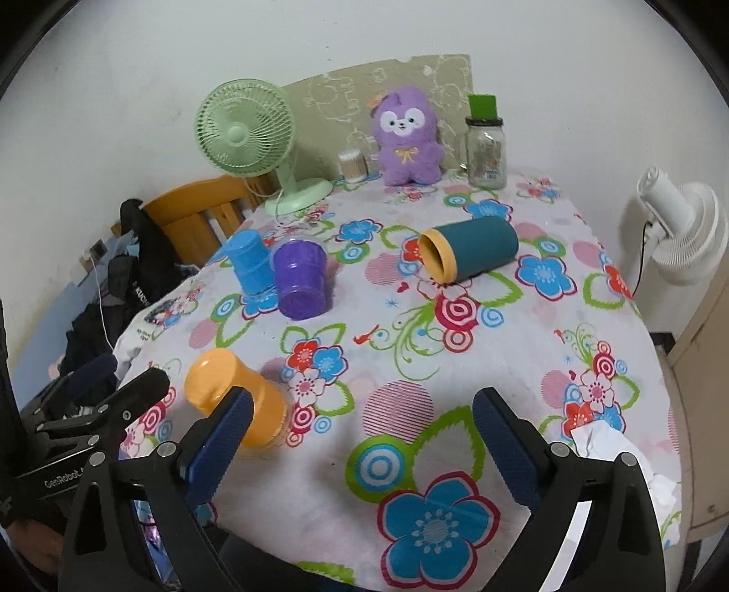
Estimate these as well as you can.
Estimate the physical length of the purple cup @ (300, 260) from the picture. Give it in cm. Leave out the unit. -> 9.5
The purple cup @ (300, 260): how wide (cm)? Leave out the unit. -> 5.6
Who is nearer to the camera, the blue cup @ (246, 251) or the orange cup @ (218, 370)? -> orange cup
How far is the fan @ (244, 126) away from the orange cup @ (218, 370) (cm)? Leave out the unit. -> 44.7
